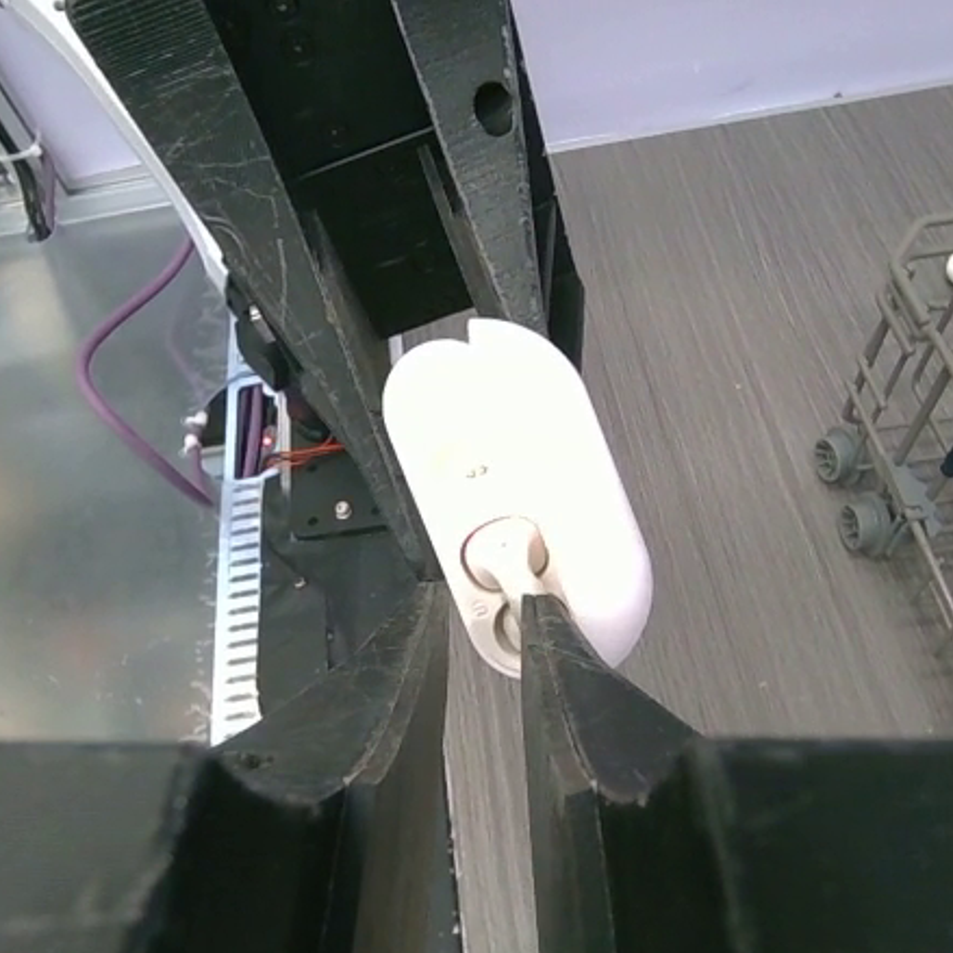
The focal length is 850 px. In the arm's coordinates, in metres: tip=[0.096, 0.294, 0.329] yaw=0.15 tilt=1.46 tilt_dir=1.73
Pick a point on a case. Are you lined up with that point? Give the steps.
Case: pixel (558, 456)
Spot straight below the gripper: (486, 641)
Offset right in the picture ≈ 0.015 m
Offset up in the picture ≈ 0.020 m
Picture right, in the arm's axes = (cos(yaw), sin(yaw)) = (cos(0.15), sin(0.15)) = (0.989, 0.149)
Picture up, in the arm's axes = (-sin(yaw), cos(yaw)) = (-0.149, 0.989)
Move = offset right × picture right + offset up × picture up = 0.015 × (0.989, 0.149) + 0.020 × (-0.149, 0.989) = (0.012, 0.022) m
Goal = tip + move = (0.096, 0.294) + (0.012, 0.022) = (0.108, 0.316) m
Distance to move = √(0.012² + 0.022²) = 0.025 m
Lined up (within 0.02 m)? 0.025 ≥ 0.02, so no
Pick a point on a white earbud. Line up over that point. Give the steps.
White earbud: pixel (504, 556)
Spot straight below the gripper: (486, 641)
Offset right in the picture ≈ 0.004 m
Offset up in the picture ≈ 0.009 m
Picture right, in the arm's axes = (cos(yaw), sin(yaw)) = (cos(0.15), sin(0.15)) = (0.989, 0.149)
Picture up, in the arm's axes = (-sin(yaw), cos(yaw)) = (-0.149, 0.989)
Move = offset right × picture right + offset up × picture up = 0.004 × (0.989, 0.149) + 0.009 × (-0.149, 0.989) = (0.003, 0.009) m
Goal = tip + move = (0.096, 0.294) + (0.003, 0.009) = (0.099, 0.303) m
Distance to move = √(0.003² + 0.009²) = 0.009 m
Lined up to begin with (within 0.02 m)? 0.009 < 0.02, so yes
